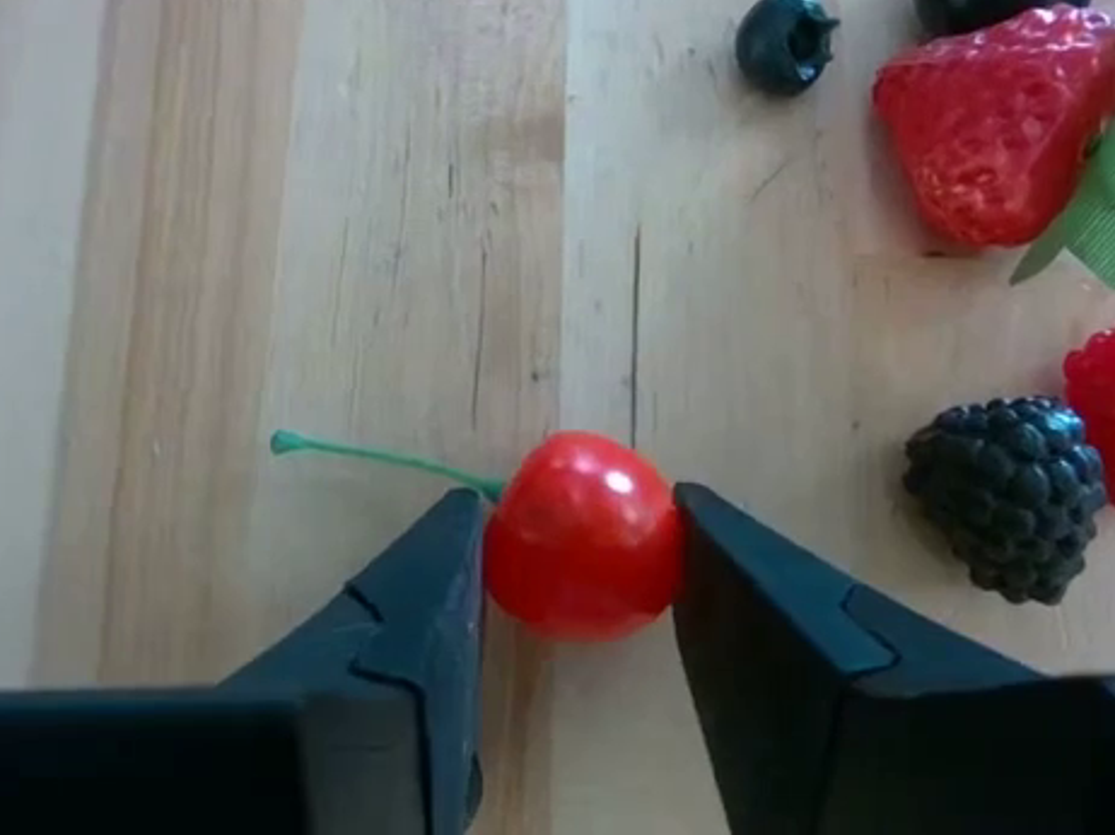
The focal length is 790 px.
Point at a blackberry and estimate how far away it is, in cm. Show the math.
Location: (1005, 495)
Endpoints: (948, 546), (1085, 442)
Apparent size = √((1085 − 948)² + (546 − 442)²) = 172 px
True size ≈ 2.1 cm
Distance = focal length × true size / apparent size = 790 × 2.1 / 172 = 9.6 cm
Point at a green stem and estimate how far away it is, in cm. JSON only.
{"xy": [382, 459], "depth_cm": 11.4}
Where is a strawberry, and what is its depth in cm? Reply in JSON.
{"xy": [1002, 117], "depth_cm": 10.3}
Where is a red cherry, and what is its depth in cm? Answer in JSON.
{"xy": [582, 534], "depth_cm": 9.5}
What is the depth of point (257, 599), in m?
0.109
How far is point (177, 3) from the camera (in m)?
0.128
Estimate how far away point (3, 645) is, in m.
0.107
